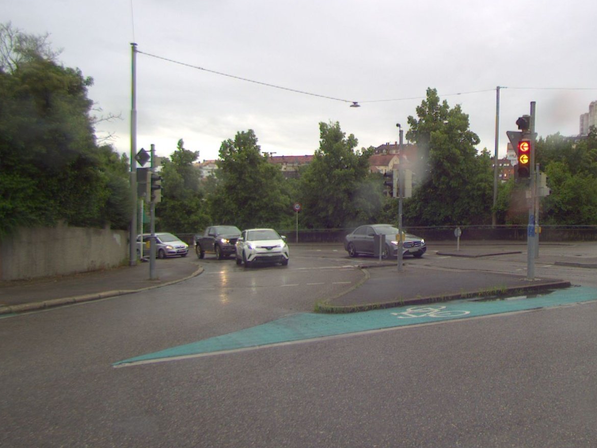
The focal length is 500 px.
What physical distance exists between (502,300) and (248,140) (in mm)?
39442

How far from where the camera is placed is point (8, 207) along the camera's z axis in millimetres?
14618

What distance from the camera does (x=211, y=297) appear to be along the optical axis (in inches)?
422

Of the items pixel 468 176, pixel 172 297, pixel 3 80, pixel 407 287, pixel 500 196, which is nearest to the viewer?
pixel 407 287

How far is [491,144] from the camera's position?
99.8 ft

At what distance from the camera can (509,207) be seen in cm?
2949

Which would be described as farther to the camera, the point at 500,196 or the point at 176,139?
the point at 176,139

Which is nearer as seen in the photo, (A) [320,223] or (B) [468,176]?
(B) [468,176]

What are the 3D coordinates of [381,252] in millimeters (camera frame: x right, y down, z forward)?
(3594, 1174, 21165)

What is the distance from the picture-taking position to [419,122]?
108 feet

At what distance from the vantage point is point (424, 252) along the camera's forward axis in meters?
21.2

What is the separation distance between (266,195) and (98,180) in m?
27.1

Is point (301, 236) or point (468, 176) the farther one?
point (301, 236)

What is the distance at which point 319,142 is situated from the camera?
4034 cm

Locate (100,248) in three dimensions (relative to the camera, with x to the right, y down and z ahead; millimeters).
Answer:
(-6993, 830, 19351)

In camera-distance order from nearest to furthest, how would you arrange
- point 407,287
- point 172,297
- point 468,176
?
point 407,287, point 172,297, point 468,176

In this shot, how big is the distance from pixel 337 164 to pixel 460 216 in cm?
1215

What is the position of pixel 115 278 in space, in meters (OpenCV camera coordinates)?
(-5.03, 1.46, 15.02)

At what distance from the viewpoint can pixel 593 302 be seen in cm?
816

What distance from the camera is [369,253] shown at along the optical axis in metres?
21.9

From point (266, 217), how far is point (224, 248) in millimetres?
18345

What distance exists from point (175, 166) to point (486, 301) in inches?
1816

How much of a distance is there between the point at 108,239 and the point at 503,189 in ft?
72.0
